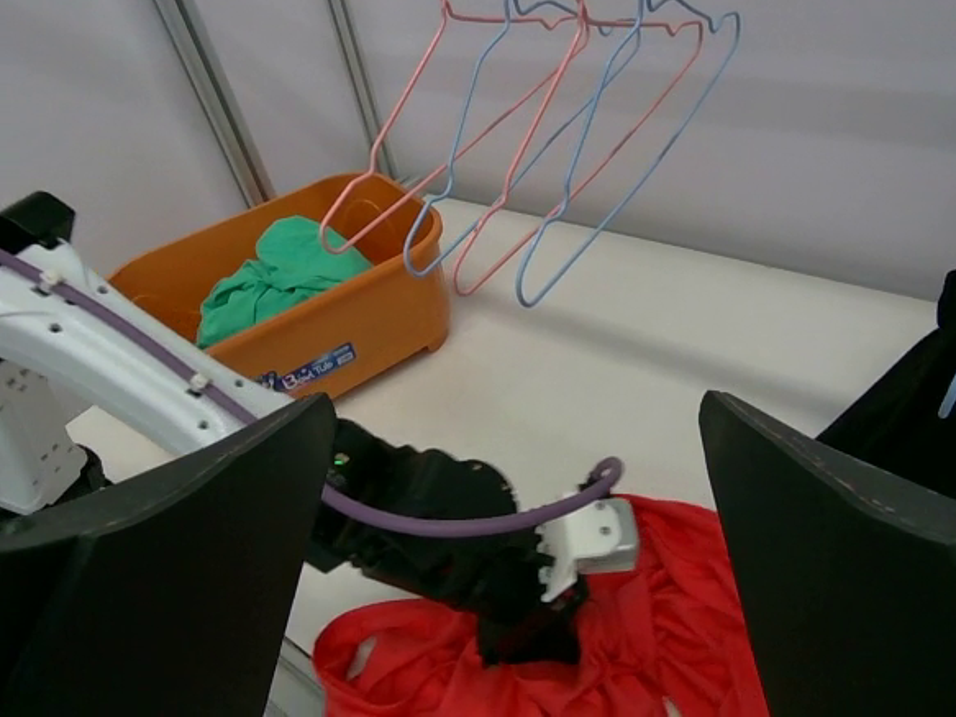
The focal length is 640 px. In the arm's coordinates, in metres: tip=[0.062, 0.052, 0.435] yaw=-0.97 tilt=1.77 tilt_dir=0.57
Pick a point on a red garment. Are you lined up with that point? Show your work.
Red garment: pixel (658, 625)
Where the gripper would land if lowered straight down: below the image
Error right in the image ≈ 0.057 m
Error up in the image ≈ 0.131 m
Image right, in the arm's axes = (cos(yaw), sin(yaw)) = (cos(-0.97), sin(-0.97)) = (0.565, -0.825)
Image up, in the arm's axes = (-sin(yaw), cos(yaw)) = (0.825, 0.565)
Move = error right * image right + error up * image up = 0.057 * (0.565, -0.825) + 0.131 * (0.825, 0.565) = (0.140, 0.027) m
Target = tip + move = (0.062, 0.052) + (0.140, 0.027) = (0.202, 0.079) m
Distance to move = sqrt(0.140^2 + 0.027^2) = 0.143 m
Lined up (within 0.02 m)? 0.143 >= 0.02, so no
